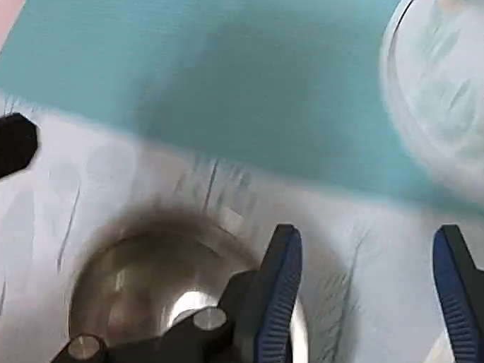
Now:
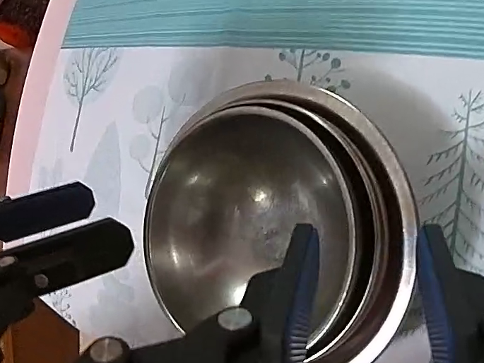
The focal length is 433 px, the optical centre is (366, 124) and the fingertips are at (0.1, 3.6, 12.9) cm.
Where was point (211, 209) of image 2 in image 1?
[132, 309]
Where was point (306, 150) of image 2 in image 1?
[215, 260]
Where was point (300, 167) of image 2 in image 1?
[210, 274]
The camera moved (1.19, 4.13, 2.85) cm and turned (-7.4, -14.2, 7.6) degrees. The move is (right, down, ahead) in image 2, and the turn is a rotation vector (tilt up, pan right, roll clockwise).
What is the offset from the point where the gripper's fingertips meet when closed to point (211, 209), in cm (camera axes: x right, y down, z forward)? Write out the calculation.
Same point in image 1: (132, 309)
Lens distortion: too large to triangulate
Estimated depth ≈ 17.8 cm
Right of the camera ≈ -6.8 cm
Down from the camera ≈ 3.7 cm
From the fingertips = (right, down, depth) - fingertips = (-6.8, 3.7, 17.8) - (0.1, 3.6, 12.9) = (-6.9, 0.1, 4.9) cm
Is that point where the fingertips would close? no
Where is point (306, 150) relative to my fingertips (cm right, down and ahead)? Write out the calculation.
Same point in image 1: (215, 260)
Lens distortion: too large to triangulate
Estimated depth ≈ 16.8 cm
Right of the camera = (x - centre x) · depth / focal length = (306 - 366) · 16.8 / 433 = -2.3 cm
Down from the camera = (y - centre y) · depth / focal length = (150 - 124) · 16.8 / 433 = 1.0 cm
From the fingertips = (right, down, depth) - fingertips = (-2.3, 1.0, 16.8) - (0.1, 3.6, 12.9) = (-2.4, -2.6, 3.9) cm
Is that point where the fingertips would close? no
